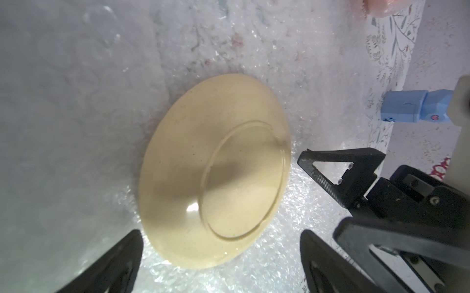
alignment offset from the tool axis to the cream plate near <214, 173>	0.3 inches to the left / 0.9 inches up.
EE-frame vertical error the bubble wrap near <101, 61>	3.4 inches up.
remaining stroke from the gripper tips to the cream plate near <214, 173>	1.1 inches.
